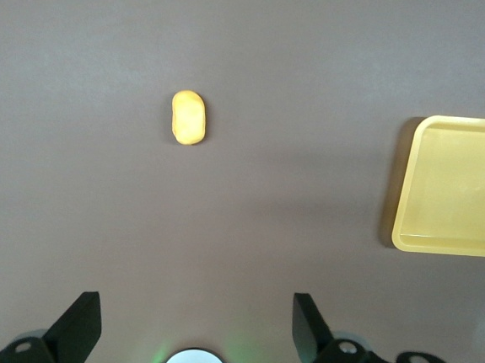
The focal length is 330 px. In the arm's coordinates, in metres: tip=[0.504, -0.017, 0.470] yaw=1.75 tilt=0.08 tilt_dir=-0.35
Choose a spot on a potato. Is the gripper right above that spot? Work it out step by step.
Potato: pixel (188, 117)
Spot straight below the gripper: (222, 185)
Gap right in the image ≈ -0.054 m
Gap up in the image ≈ 0.125 m
Image right, in the arm's axes = (cos(yaw), sin(yaw)) = (cos(1.75), sin(1.75)) = (-0.178, 0.984)
Image up, in the arm's axes = (-sin(yaw), cos(yaw)) = (-0.984, -0.178)
Move = gap right × image right + gap up × image up = -0.054 × (-0.178, 0.984) + 0.125 × (-0.984, -0.178) = (-0.113, -0.075) m
Goal = tip + move = (0.504, -0.017) + (-0.113, -0.075) = (0.391, -0.092) m
Distance to move = √((-0.113)² + (-0.075)²) = 0.136 m
Lined up (within 0.02 m)? 0.136 ≥ 0.02, so no
